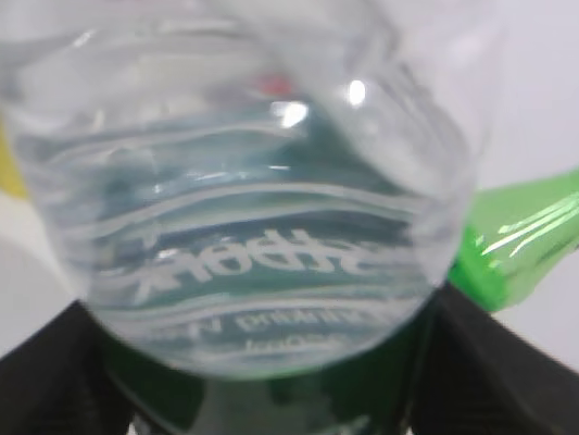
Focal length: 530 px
Quick one: depth of pixel (524, 144), in cm? Reply in plain English.
The range from the camera to pixel (524, 144) is 36.9 centimeters.
Give me the depth of pixel (503, 367). In cm, please. Reply in plain English.
Pixel (503, 367) sits 7.9 centimeters from the camera.
depth check: pixel (124, 353) vs pixel (460, 255), which is farther
Reply in plain English.
Measured from the camera, the farther of pixel (124, 353) and pixel (460, 255) is pixel (460, 255).
When you look at this photo, can you tell me which of the two, pixel (490, 255) or pixel (108, 353), is positioned farther away from the camera that took it? Reply in plain English.
Given pixel (490, 255) and pixel (108, 353), the farther one from the lens is pixel (490, 255).
Where along the depth axis is pixel (57, 402), counting from the camera, in cm? Reply in plain English.
Seen from the camera, pixel (57, 402) lies at a depth of 7.3 centimeters.
how far is pixel (124, 353) from pixel (108, 353) in real life
In cm, please. Reply in plain English.
A string stretched from pixel (108, 353) to pixel (124, 353) would measure 0.8 centimeters.
distance from pixel (490, 255) to pixel (524, 144), in cm? Reply in plain English.
A straight line from pixel (490, 255) to pixel (524, 144) would be 13.3 centimeters long.
